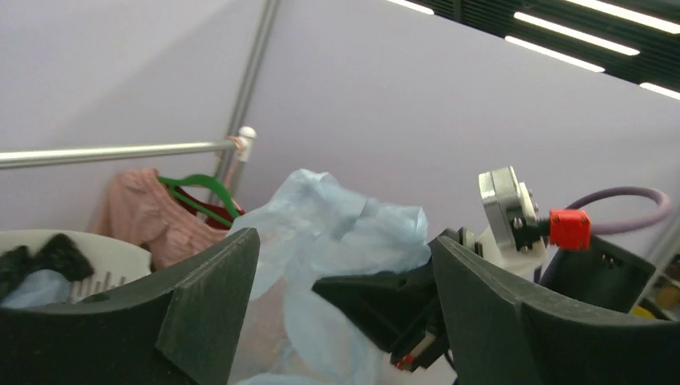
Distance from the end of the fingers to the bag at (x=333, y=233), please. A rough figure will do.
The bag at (x=333, y=233) sits 4 inches from the gripper's fingertips.
